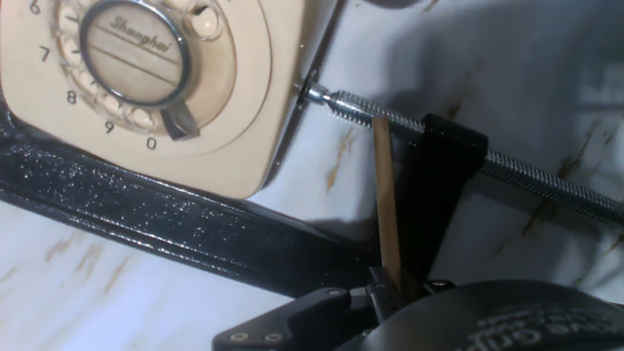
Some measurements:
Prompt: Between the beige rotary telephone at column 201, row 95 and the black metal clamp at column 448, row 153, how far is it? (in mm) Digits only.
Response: 144

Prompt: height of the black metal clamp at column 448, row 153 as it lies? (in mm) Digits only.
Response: 29

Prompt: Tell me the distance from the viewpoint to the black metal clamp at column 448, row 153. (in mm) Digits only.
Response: 258

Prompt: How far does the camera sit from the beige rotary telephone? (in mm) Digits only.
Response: 198

